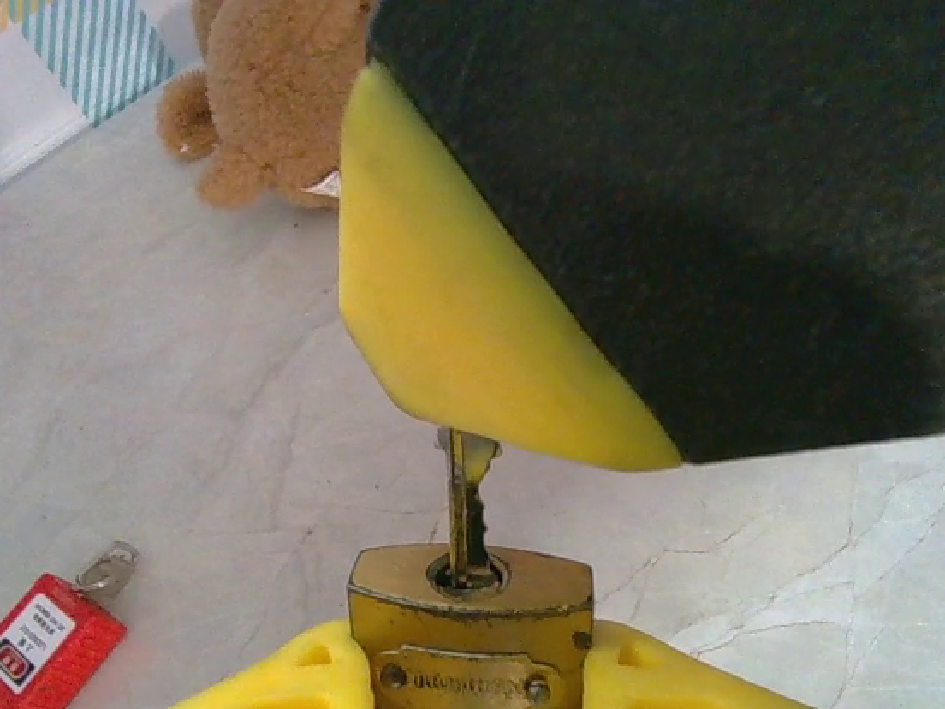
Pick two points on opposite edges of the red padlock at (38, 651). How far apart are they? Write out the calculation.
Actual size ~ 4.2 cm
Endpoints: (3, 620), (81, 689)
Size in pixels = sqrt((81 - 3)**2 + (689 - 620)**2) = 104 px
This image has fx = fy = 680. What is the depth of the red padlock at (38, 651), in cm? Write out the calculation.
Depth = focal length * actual size / size in pixels = 680 * 4.2 / 104 = 27.5 cm
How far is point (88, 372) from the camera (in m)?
0.368
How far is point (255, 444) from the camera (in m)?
0.314
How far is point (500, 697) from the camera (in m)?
0.079
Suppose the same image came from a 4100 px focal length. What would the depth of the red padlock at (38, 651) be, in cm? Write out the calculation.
Depth = focal length * actual size / size in pixels = 4100 * 4.2 / 104 = 165.6 cm
